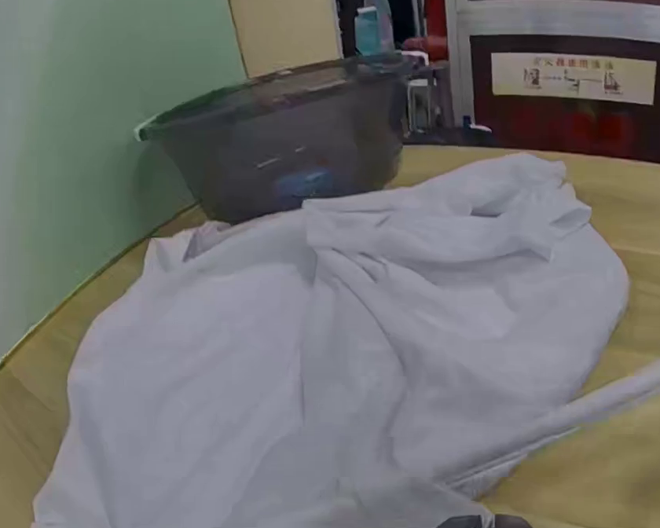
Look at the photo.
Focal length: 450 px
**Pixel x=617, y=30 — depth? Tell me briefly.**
Depth: 88.3 centimeters.

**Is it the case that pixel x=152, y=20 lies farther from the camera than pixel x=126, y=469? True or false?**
True

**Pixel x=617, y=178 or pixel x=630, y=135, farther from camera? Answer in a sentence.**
Pixel x=630, y=135 lies farther out.

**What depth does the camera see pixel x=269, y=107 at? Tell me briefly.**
43.8 centimeters from the camera.

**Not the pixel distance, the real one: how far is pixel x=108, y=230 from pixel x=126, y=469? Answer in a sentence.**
It's about 42.6 centimeters.

